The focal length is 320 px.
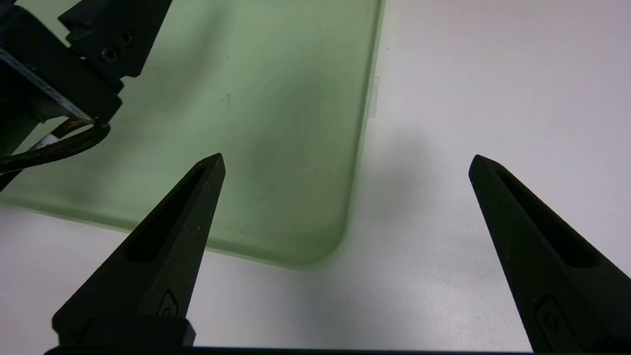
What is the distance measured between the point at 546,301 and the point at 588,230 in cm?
16.4

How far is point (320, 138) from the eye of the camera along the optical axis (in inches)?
9.27

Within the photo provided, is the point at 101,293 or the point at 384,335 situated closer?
the point at 101,293

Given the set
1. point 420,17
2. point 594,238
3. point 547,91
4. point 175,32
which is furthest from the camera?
point 175,32

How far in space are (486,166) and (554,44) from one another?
179mm

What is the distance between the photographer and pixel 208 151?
0.248m

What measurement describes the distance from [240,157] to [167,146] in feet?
0.207

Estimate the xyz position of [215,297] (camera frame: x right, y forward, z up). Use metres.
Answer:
(-0.074, 0.231, -0.083)

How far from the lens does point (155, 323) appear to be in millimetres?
61

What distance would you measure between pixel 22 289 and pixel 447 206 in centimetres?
33.8

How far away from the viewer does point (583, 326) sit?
0.067 metres

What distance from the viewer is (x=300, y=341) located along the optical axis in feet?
0.713

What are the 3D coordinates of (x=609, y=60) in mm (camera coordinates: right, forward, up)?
(197, 215, 82)

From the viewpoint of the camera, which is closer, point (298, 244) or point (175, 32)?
point (298, 244)

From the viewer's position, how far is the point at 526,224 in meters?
0.088

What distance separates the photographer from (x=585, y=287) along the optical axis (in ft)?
0.229

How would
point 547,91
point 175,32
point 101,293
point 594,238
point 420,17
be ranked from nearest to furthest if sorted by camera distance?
point 101,293 → point 594,238 → point 547,91 → point 420,17 → point 175,32

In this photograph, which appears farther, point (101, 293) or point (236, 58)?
point (236, 58)

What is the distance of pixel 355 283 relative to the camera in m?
0.217

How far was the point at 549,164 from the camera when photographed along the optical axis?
0.209 m

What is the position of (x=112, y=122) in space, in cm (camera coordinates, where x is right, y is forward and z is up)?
(-17.3, 26.8, 5.0)

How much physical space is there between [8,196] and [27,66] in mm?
205

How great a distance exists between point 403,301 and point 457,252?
4.8 cm
